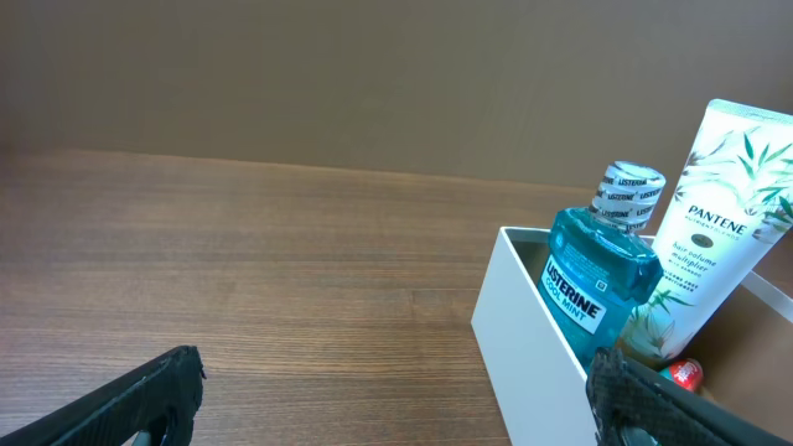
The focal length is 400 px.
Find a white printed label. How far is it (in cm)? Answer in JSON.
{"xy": [585, 310], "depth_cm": 25.7}
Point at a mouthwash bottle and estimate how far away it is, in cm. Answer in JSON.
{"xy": [601, 276], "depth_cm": 24.2}
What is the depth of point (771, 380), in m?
0.283
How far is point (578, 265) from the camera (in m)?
0.255
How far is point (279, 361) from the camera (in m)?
0.300
